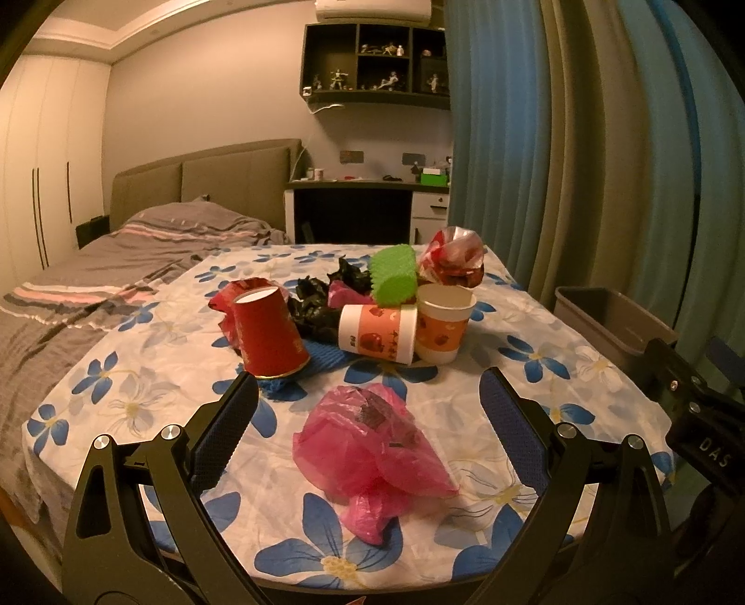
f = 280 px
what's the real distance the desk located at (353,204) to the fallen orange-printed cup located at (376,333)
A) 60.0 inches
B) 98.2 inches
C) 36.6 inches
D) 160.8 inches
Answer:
A)
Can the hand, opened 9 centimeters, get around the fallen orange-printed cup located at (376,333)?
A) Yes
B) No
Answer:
A)
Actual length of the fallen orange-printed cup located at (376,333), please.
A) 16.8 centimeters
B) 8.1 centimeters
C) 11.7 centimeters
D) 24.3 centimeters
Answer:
B)
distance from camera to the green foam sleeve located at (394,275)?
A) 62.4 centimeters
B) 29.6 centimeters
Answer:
B)
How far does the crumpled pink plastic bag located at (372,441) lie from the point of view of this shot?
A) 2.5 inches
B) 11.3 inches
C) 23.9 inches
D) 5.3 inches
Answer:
D)
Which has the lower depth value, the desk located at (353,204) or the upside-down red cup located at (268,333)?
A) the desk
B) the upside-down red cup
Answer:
B)
